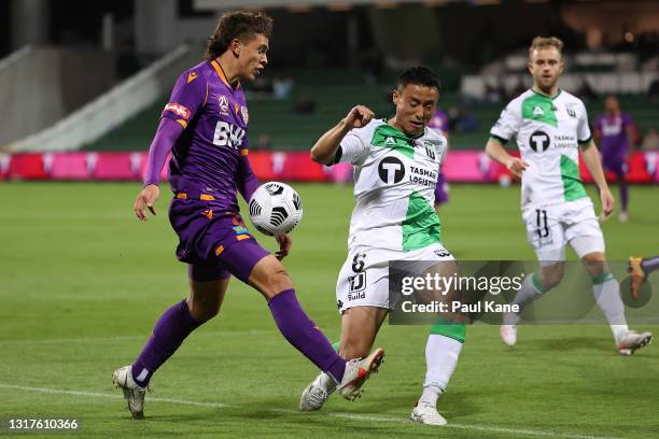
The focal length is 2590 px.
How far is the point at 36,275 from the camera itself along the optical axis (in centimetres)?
3158

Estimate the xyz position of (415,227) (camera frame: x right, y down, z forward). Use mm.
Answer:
(497, 47, 15055)

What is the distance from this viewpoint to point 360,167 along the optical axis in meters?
15.2

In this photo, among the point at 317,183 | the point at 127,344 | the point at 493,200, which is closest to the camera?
the point at 127,344

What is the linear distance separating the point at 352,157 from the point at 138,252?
22949mm

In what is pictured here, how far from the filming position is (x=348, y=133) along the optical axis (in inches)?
582

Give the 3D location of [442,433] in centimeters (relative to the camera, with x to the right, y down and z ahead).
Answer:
(60, 114, 1377)

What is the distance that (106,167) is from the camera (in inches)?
3078

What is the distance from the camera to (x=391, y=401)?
16078mm

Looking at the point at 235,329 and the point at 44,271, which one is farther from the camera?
the point at 44,271

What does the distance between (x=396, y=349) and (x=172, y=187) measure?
6.45 metres

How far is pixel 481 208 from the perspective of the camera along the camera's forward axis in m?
53.3

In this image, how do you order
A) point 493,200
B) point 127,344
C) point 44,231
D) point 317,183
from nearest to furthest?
point 127,344, point 44,231, point 493,200, point 317,183

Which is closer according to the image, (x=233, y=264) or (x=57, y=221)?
(x=233, y=264)

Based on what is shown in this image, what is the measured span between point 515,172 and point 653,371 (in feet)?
6.09

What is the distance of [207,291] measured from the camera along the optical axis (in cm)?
1478

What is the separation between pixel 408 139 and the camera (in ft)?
49.4

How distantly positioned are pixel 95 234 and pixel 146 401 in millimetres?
27296

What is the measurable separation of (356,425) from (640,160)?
2080 inches

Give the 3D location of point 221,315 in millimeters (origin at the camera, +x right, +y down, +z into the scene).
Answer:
(-1055, 940, 25297)

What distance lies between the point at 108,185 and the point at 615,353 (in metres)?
53.5

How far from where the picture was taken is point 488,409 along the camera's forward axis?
50.8 feet
